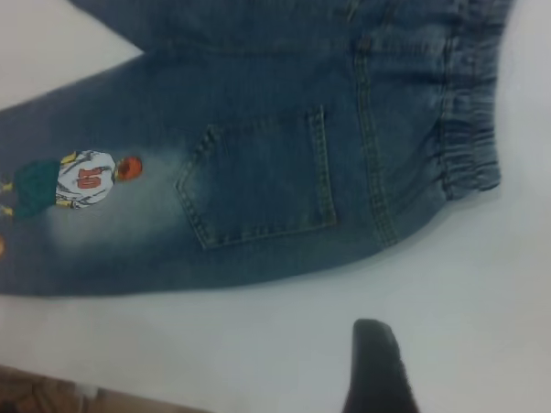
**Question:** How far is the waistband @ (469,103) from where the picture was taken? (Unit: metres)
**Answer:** 0.448 metres.

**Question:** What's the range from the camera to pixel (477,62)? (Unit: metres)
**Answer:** 0.464 metres.

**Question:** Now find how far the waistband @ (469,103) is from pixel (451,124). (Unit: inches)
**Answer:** 1.0 inches.

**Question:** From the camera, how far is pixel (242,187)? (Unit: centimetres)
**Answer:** 46.9 centimetres.

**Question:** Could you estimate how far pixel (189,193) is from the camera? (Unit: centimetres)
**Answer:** 47.7 centimetres.

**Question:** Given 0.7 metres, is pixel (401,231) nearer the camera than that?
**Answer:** Yep.

